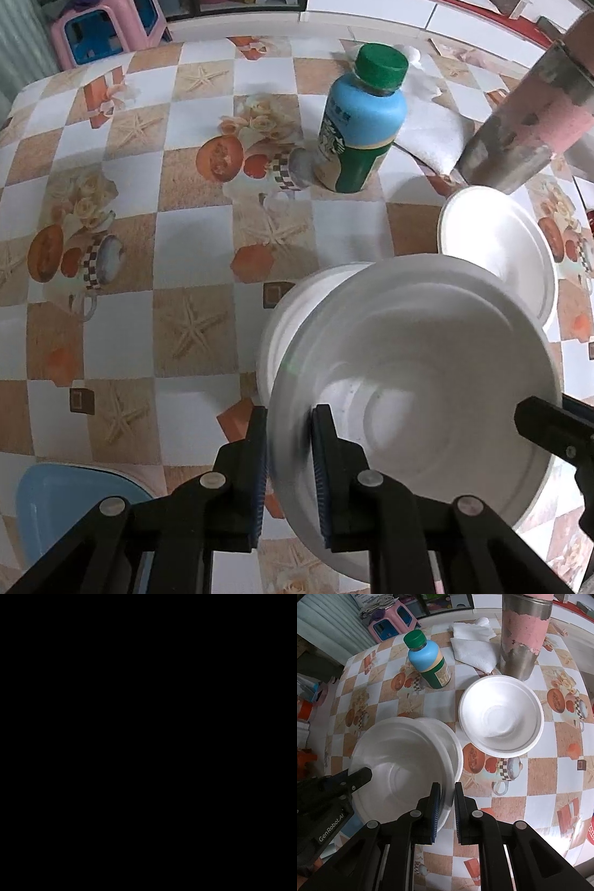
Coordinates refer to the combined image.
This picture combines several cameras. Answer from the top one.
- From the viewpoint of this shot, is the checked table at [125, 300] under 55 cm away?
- yes
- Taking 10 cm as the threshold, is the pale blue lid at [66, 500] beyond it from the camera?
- yes
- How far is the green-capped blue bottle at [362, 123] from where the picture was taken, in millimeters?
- about 181 mm
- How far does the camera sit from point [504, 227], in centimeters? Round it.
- about 25 cm
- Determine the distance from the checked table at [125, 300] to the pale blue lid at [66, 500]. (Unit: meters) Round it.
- about 0.17 m
